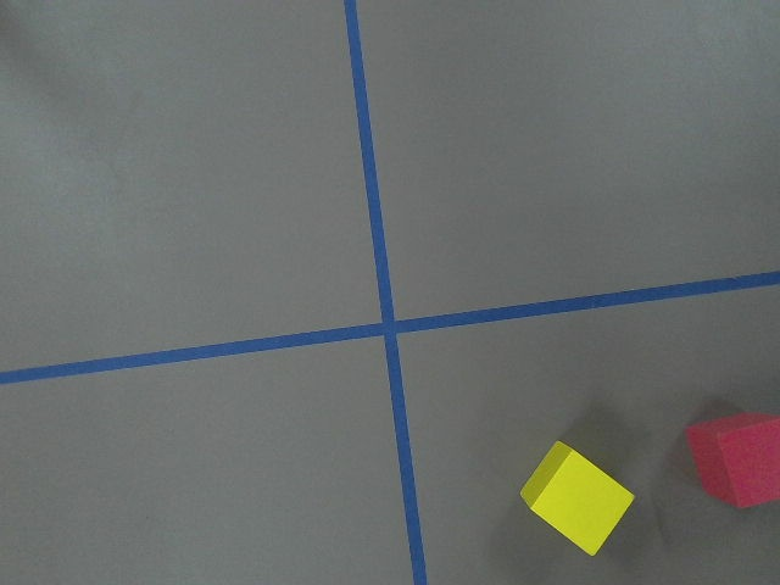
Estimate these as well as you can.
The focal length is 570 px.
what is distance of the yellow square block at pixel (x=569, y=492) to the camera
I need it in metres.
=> Looks like 0.378 metres.
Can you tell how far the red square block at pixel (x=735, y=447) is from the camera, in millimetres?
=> It's about 376 millimetres away.
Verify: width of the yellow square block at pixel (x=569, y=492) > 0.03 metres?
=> yes
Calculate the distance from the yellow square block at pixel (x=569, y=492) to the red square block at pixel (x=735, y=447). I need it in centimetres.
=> Estimated: 11.4 centimetres.
